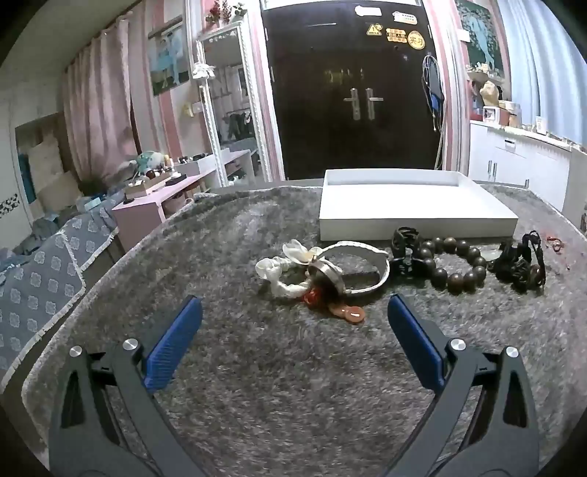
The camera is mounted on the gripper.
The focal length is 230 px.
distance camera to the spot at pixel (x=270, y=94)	157.6 cm
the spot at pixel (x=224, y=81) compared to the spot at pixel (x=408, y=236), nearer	The spot at pixel (x=408, y=236)
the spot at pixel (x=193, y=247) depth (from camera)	33.0 cm
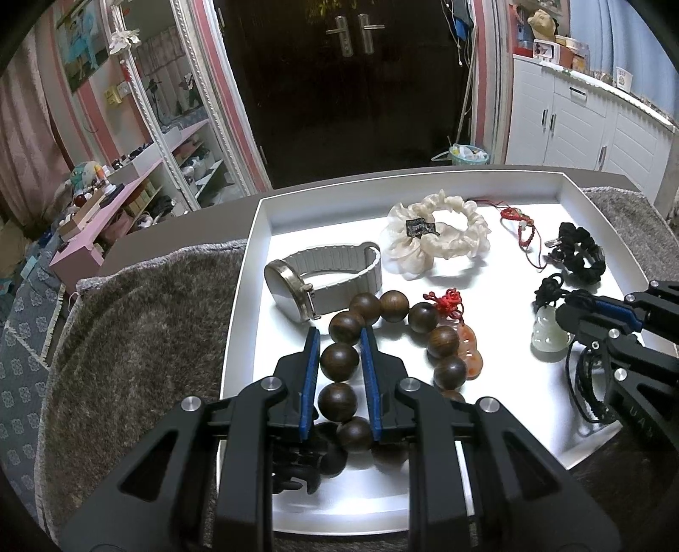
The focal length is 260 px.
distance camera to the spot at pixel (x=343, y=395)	10.7 cm
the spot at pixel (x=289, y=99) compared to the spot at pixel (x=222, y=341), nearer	The spot at pixel (x=222, y=341)
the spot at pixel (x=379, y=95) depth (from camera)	131.2 cm
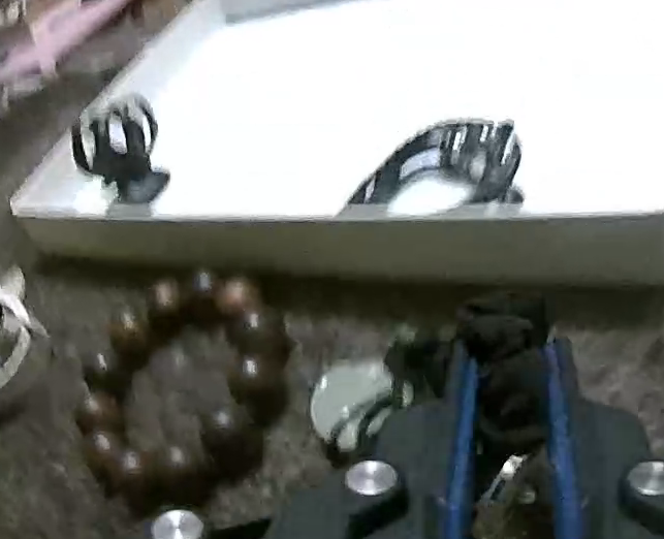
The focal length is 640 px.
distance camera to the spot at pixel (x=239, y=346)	22.4 cm
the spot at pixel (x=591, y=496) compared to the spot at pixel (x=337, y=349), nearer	The spot at pixel (x=591, y=496)
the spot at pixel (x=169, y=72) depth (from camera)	42.2 cm
